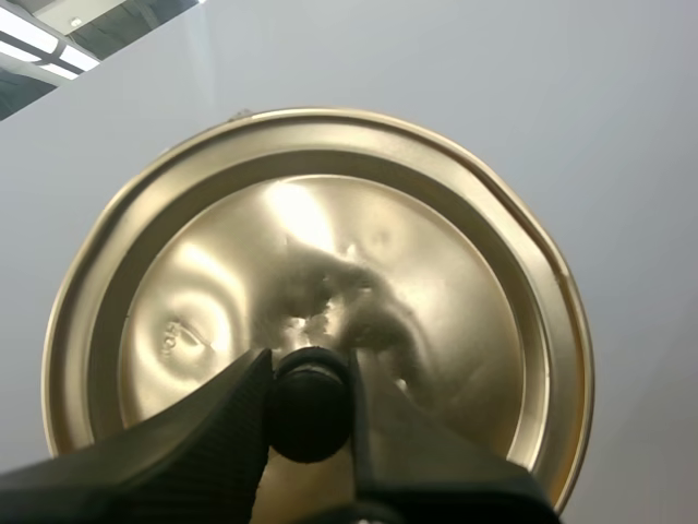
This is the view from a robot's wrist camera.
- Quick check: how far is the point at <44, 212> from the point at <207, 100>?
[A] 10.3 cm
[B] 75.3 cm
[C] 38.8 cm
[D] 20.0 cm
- D
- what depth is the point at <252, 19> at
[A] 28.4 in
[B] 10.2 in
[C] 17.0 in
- C
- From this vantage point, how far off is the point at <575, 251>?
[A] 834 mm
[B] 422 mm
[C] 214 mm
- B
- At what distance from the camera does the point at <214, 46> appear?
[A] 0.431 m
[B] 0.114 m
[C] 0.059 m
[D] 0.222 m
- A
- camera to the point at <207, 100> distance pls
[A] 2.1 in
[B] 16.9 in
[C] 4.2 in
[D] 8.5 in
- B
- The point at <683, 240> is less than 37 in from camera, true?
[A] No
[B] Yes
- B
